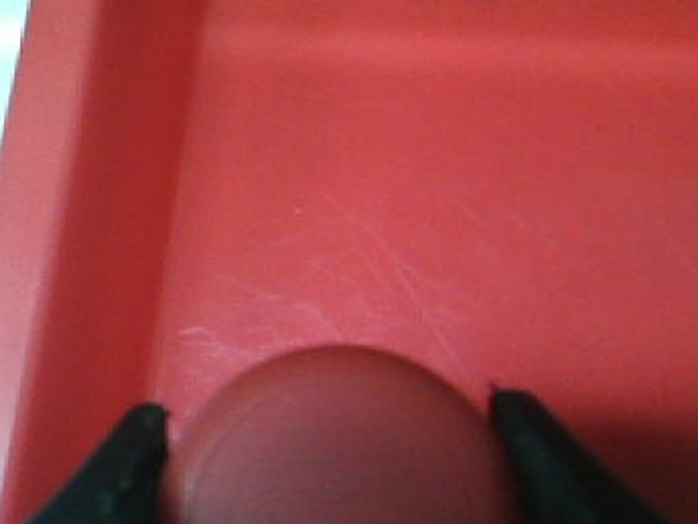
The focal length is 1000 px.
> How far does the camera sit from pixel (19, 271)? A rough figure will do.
16 centimetres
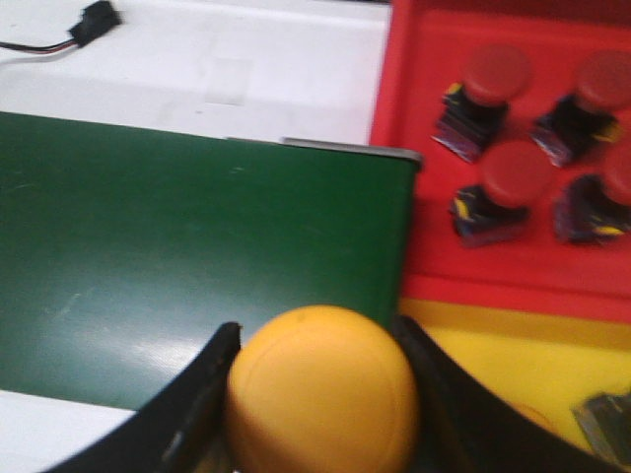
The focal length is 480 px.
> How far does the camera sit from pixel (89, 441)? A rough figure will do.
29 centimetres
